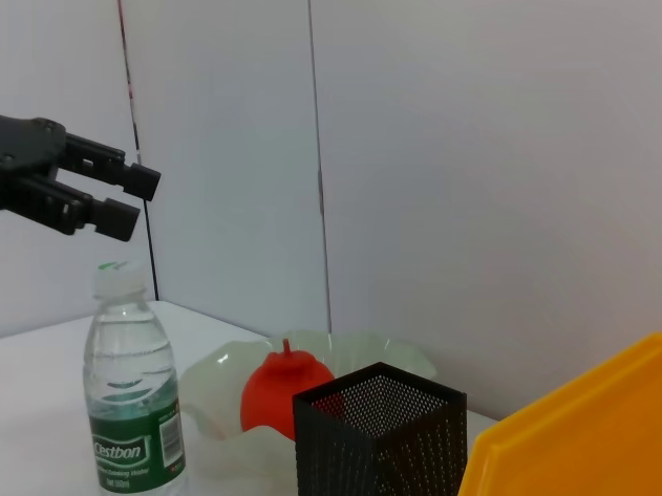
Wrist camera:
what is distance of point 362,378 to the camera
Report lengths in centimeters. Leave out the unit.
40.0
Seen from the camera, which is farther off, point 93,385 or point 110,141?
point 110,141
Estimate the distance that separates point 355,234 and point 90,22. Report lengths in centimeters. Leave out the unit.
52.6
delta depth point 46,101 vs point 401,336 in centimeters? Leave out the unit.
24.0
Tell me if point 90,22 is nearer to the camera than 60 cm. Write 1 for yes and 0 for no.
0
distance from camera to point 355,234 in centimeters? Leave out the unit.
65.3
